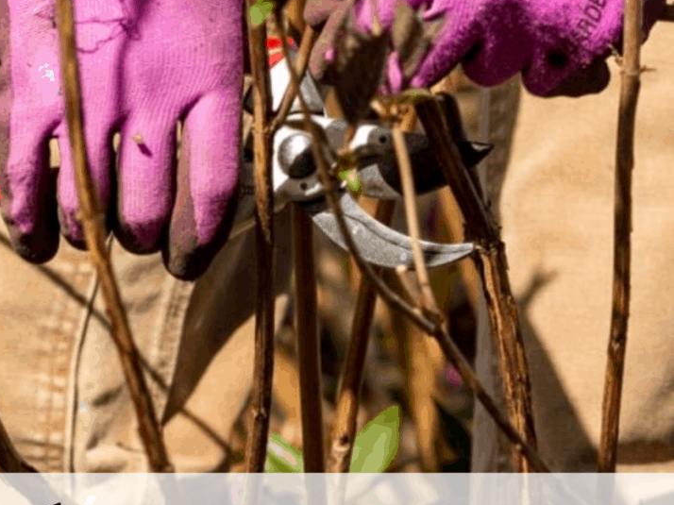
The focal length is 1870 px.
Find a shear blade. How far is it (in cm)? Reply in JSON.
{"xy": [379, 236], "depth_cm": 67.1}
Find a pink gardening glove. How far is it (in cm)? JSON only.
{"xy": [123, 63], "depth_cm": 67.5}
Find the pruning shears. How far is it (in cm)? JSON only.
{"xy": [306, 176], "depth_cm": 67.3}
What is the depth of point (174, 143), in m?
0.671
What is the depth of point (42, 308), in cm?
91.6
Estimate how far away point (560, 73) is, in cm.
69.3
